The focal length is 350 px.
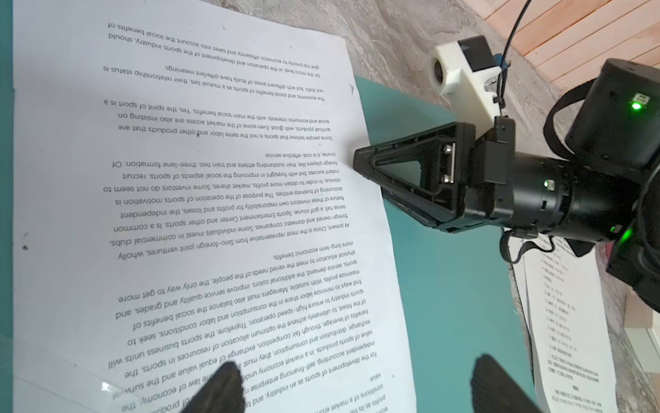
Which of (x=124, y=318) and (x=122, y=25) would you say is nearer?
(x=124, y=318)

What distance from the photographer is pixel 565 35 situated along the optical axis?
588 mm

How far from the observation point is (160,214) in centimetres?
19.6

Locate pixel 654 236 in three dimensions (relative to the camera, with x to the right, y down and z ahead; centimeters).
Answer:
(20.6, 1.7, 20.6)

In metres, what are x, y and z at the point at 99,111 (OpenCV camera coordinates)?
(-0.120, -0.048, 0.190)

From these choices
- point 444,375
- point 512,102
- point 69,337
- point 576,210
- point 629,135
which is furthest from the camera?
point 512,102

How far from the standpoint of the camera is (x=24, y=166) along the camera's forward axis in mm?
169

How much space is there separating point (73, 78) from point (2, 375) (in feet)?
0.420

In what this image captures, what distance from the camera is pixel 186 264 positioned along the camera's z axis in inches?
7.81

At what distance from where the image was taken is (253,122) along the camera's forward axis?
9.45 inches

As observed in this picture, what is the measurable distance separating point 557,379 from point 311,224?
356 millimetres

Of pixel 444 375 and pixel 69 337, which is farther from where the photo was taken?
pixel 444 375

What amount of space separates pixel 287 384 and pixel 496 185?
0.171 metres

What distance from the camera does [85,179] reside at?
181 mm

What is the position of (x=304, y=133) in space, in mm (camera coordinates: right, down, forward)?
(-18, -52, 263)

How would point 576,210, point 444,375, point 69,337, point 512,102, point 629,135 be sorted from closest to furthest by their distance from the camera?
point 69,337, point 629,135, point 576,210, point 444,375, point 512,102

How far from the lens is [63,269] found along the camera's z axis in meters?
0.170

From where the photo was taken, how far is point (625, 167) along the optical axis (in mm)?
211

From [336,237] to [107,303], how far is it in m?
0.139

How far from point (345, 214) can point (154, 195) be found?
5.10 inches

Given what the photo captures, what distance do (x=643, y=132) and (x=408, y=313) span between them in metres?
0.198

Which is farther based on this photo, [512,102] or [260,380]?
[512,102]

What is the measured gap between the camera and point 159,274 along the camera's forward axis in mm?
190
